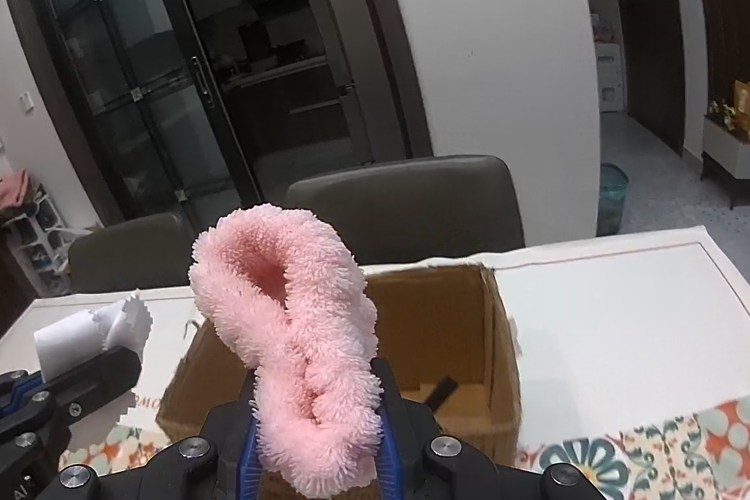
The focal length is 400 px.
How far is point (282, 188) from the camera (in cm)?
286.5
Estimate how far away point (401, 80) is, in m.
1.137
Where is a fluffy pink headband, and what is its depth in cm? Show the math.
Pixel: (292, 330)
Edge pixels: (251, 369), (376, 316)
Span in pixels = sqrt((376 - 251)**2 + (369 - 316)**2) = 136 px
Real span ~ 3.6 cm
Depth = focal length * real span / span in pixels = 400 * 3.6 / 136 = 10.6 cm
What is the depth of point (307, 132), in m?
3.334
